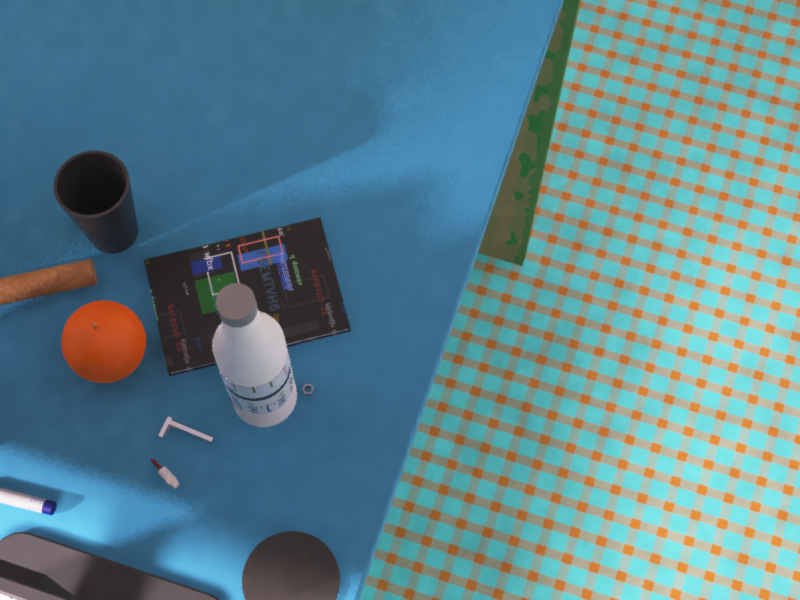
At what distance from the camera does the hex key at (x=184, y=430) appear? 1.20 m
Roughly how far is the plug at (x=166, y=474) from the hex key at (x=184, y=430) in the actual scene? 0.04 m
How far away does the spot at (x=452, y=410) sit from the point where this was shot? 2.11 m
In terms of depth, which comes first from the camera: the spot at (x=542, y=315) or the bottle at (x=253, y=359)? The bottle at (x=253, y=359)
